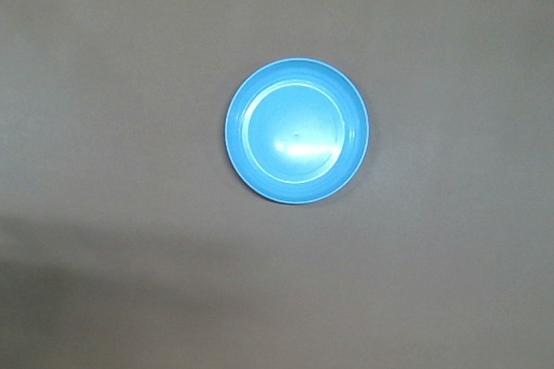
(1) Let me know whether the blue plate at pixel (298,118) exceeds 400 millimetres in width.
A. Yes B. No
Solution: B
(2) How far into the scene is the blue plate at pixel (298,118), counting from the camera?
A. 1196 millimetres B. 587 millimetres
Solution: B
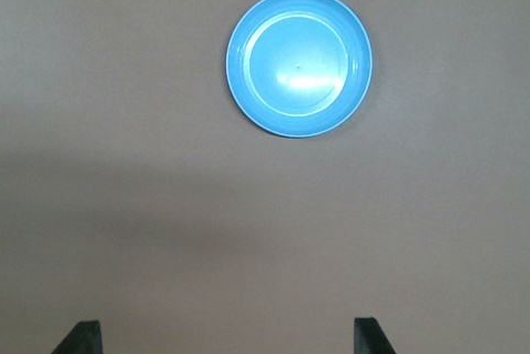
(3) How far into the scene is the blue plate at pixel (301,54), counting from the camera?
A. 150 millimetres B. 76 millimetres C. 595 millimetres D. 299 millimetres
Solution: C
